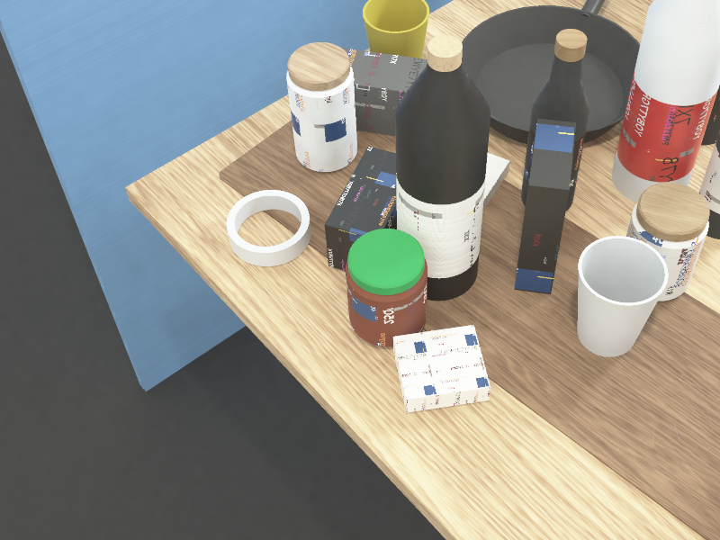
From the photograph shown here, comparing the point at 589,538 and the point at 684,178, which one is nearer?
the point at 589,538

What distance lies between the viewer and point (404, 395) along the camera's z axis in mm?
1003

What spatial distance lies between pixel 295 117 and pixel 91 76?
368 mm

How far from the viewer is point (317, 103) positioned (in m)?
1.129

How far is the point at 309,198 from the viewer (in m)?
1.198

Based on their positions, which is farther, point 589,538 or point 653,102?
point 653,102

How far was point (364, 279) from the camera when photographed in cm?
99.0

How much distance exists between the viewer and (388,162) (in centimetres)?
112.9

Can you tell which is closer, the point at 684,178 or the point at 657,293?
the point at 657,293

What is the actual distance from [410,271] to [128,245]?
0.764 m

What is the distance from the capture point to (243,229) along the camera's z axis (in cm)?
117.6

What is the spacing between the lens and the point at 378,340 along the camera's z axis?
1051 millimetres

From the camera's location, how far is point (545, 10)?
4.378ft

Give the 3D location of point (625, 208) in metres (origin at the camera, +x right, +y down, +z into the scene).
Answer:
(0.305, -0.071, 1.173)

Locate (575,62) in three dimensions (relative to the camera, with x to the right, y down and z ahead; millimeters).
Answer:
(213, -205, 1010)

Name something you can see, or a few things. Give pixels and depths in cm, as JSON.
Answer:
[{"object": "bottle", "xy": [443, 167], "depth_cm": 93.7}]

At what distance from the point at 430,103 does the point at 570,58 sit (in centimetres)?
18.6

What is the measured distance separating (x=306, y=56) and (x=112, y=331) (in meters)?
1.027
